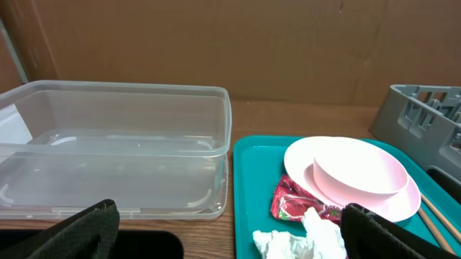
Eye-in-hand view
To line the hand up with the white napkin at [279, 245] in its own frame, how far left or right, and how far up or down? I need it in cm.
4.8 right, 13.3 down
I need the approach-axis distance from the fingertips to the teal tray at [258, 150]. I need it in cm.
28.8
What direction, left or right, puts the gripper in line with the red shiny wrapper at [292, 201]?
right
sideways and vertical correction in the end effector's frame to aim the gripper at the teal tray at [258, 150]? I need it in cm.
4.8 right, 14.3 down
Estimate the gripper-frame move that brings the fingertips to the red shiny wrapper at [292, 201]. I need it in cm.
7.7 right, 13.8 down, 15.5 forward
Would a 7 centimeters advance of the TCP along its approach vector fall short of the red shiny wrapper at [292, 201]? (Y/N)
Y
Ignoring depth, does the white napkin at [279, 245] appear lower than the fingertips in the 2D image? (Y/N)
Y
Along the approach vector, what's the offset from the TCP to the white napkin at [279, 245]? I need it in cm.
8.6
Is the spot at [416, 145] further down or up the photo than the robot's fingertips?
up
